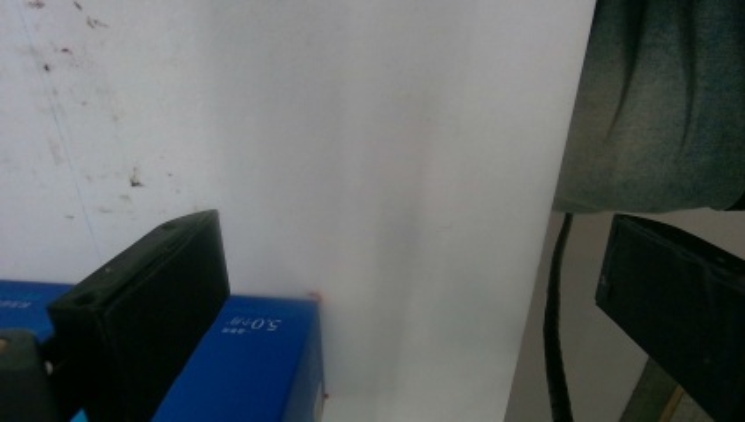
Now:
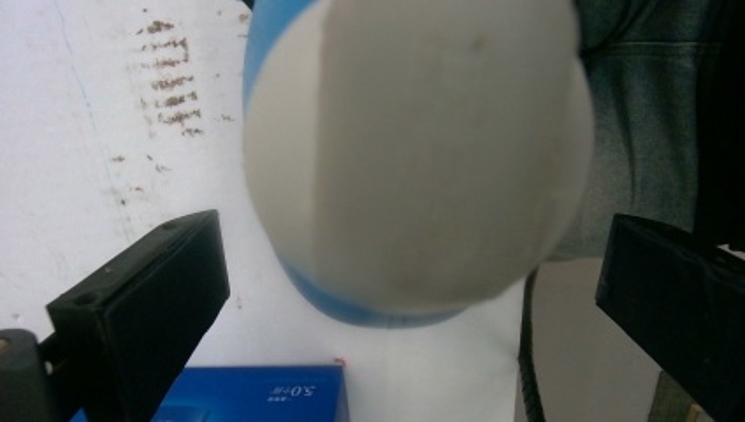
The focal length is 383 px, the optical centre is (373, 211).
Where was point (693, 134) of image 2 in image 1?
out of view
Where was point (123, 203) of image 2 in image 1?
[47, 69]
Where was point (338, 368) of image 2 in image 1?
[312, 304]
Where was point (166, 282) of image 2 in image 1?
on the gripper
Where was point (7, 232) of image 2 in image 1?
out of view
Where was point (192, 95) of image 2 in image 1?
out of view
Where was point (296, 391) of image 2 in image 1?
[257, 323]
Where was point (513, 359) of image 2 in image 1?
[523, 310]
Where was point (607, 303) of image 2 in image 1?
on the gripper
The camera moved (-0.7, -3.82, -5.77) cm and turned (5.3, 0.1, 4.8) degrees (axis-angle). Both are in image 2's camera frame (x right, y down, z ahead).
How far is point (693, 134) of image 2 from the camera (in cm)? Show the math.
In image 1: out of view, so can't triangulate
Depth: about 33.5 cm
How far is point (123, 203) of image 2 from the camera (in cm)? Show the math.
In image 1: (47, 69)
Lens distortion: small
Without the rotation = (47, 69) rotated by (-5.3, -0.1, -4.8) degrees = (45, 135)
Shift in x = 45 - 123 = -78 px
Pixels from centre = 45 - 373 = -328 px
Depth = (focal length * move right - pixels from centre * move ahead) / shift = (383 * (-0.7) - (-328) * (-5.77)) / (-78) = (-268.1 - 1892.56) / (-78) = -2160.66 / (-78) = 27.7 cm
